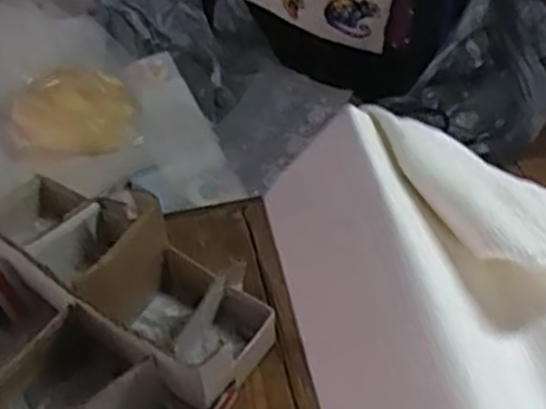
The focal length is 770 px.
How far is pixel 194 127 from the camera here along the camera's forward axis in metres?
1.023

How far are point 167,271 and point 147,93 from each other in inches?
15.70

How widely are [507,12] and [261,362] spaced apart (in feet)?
1.965

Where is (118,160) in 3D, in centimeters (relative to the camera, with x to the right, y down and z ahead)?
(-19.3, -5.8, 100.2)

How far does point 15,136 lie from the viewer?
0.988 meters

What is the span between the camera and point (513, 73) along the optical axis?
3.230 feet

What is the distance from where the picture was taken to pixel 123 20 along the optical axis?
1.096 meters

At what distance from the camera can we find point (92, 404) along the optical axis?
614 millimetres

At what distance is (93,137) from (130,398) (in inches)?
17.18

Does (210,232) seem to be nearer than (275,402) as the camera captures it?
No

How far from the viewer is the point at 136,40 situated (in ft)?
3.682

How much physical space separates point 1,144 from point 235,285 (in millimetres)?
435

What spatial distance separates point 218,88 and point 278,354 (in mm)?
449

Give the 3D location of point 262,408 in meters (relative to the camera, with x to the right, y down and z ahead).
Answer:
(-0.007, 0.180, 0.700)

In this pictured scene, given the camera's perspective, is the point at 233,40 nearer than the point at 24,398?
No

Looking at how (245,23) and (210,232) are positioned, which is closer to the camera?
(210,232)

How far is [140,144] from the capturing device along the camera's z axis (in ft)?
3.279

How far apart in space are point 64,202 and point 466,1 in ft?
1.780

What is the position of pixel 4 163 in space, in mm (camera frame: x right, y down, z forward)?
(-330, -53, 1000)

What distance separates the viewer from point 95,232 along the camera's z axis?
2.537 feet

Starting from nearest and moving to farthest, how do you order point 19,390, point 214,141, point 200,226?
point 19,390 → point 200,226 → point 214,141

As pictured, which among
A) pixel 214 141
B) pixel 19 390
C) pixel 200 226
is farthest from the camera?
pixel 214 141

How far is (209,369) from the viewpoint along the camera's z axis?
625mm
